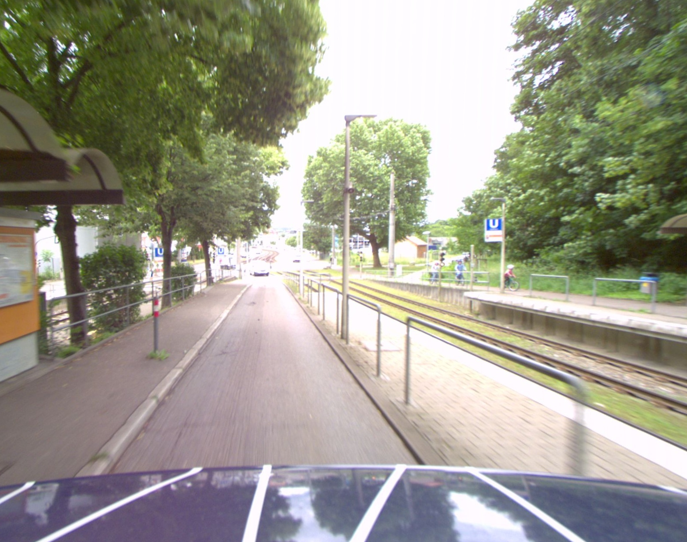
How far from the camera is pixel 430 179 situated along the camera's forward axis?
184ft

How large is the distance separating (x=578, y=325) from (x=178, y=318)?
38.3 ft

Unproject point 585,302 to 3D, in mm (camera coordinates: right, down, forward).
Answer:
(9419, 1243, 18191)

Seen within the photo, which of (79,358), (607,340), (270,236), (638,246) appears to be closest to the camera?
(79,358)

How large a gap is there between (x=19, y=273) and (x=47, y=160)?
1.88 metres

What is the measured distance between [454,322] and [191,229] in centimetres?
1389

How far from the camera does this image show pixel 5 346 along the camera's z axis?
13.0 feet

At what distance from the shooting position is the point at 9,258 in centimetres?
400

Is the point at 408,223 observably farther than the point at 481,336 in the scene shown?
Yes

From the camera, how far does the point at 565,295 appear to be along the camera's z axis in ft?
63.6

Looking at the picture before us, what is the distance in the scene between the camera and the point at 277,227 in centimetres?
2531

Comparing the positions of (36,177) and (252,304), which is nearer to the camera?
(36,177)

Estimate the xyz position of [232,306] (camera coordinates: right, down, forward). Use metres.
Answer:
(-4.02, 1.28, 13.63)

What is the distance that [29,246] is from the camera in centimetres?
445

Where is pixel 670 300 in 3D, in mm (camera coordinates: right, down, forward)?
(11132, 1017, 16461)

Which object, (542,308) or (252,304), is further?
(542,308)

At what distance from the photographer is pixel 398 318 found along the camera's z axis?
65.4 feet

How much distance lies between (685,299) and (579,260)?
5.15 m

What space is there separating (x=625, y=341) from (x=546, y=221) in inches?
596

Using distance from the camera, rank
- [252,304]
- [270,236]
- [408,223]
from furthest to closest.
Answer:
[408,223]
[270,236]
[252,304]

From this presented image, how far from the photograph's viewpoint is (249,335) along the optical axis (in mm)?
8734

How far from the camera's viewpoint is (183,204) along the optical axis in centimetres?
1303

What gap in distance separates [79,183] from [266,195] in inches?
778
